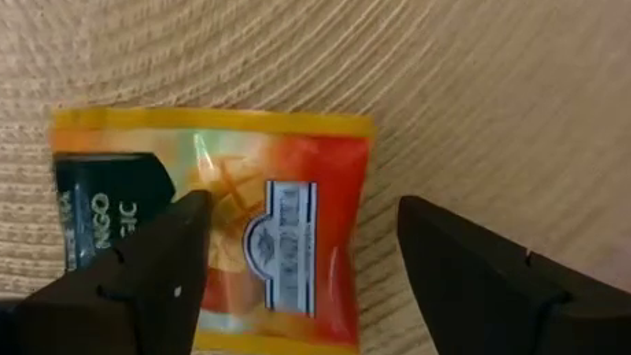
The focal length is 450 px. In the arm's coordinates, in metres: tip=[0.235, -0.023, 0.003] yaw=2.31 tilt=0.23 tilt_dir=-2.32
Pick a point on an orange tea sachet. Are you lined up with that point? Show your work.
Orange tea sachet: pixel (224, 221)
Where the gripper would land: (309, 211)
Offset right in the picture ≈ -0.022 m
Offset up in the picture ≈ -0.003 m
Picture right, in the arm's axes = (cos(yaw), sin(yaw)) = (cos(2.31), sin(2.31)) = (-0.674, 0.739)
Picture up, in the arm's axes = (-sin(yaw), cos(yaw)) = (-0.739, -0.674)
Move = offset right * picture right + offset up * picture up = -0.022 * (-0.674, 0.739) + (-0.003) * (-0.739, -0.674) = (0.017, -0.014) m
Target = tip + move = (0.235, -0.023) + (0.017, -0.014) = (0.252, -0.037) m
Length of the move = sqrt(0.017^2 + (-0.014)^2) = 0.022 m
Lined up (within 0.02 m)? 0.022 >= 0.02, so no
